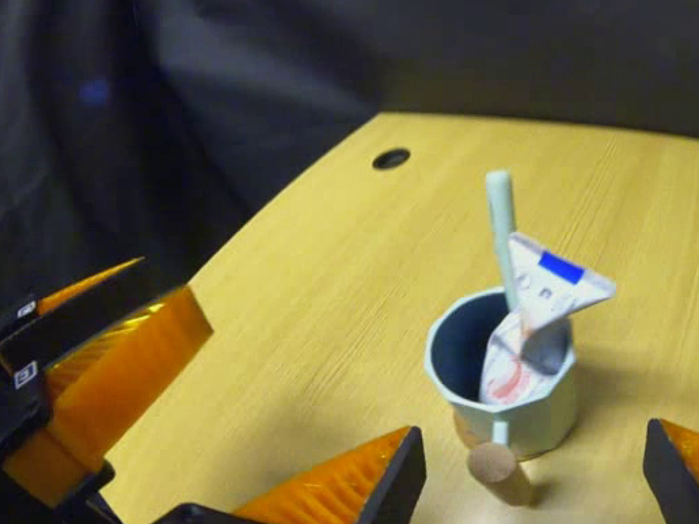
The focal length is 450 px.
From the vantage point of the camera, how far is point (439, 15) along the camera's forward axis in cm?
45.1

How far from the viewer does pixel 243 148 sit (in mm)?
780

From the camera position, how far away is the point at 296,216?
61.7 cm

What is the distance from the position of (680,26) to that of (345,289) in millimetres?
477

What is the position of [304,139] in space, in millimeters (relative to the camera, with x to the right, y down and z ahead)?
(-90, -233, 730)

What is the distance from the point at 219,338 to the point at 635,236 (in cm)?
47.8

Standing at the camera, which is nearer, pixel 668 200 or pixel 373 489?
pixel 373 489

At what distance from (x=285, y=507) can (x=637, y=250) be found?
37.5 cm

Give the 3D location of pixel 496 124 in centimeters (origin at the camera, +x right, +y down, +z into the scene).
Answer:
(20.5, -23.4, 58.8)

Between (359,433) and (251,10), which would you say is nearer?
(359,433)

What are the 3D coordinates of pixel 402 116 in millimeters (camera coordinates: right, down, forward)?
(78, -289, 728)

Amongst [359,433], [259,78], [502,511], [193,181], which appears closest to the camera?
[502,511]

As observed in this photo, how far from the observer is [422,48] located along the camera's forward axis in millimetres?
506

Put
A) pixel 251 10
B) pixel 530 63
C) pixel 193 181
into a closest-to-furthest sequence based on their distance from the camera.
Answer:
1. pixel 530 63
2. pixel 251 10
3. pixel 193 181

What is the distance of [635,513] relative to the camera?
0.191 m

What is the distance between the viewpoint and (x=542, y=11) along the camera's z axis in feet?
1.220

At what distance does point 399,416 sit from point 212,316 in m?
0.308

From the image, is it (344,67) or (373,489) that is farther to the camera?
(344,67)

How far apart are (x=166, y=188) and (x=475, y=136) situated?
0.677 metres

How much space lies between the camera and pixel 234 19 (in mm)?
550

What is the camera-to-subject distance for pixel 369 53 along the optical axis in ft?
1.812

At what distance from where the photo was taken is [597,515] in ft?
0.672

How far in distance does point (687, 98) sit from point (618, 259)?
24.4cm
